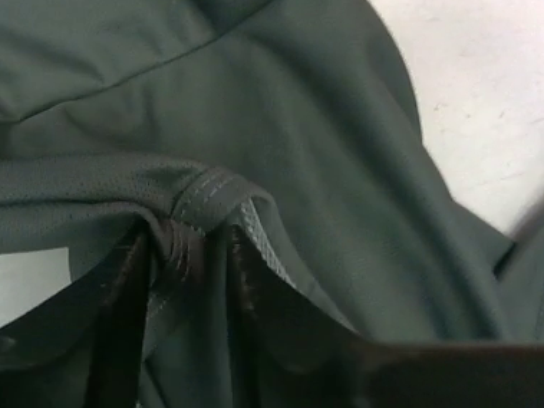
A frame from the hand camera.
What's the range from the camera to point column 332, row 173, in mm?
Close to 186 millimetres.
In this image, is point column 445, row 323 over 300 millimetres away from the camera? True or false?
False
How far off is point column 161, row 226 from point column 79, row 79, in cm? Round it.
6 centimetres
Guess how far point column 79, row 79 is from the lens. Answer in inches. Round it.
7 inches or so.
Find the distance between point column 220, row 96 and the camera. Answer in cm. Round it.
18 centimetres from the camera.
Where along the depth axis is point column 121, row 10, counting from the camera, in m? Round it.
It's roughly 0.17 metres from the lens.
